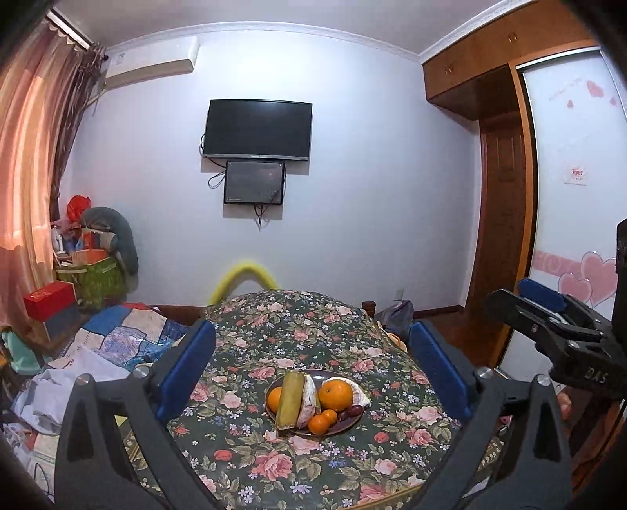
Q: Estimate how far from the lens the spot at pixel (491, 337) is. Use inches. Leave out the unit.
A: 64.4
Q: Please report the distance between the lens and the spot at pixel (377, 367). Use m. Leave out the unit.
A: 0.555
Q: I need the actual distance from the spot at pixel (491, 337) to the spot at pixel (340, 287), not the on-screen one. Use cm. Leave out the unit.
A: 149.9
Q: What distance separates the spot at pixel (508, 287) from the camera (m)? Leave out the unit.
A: 1.573
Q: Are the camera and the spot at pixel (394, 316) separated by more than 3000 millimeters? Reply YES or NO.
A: NO
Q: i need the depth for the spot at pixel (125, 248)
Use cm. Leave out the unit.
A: 131.0
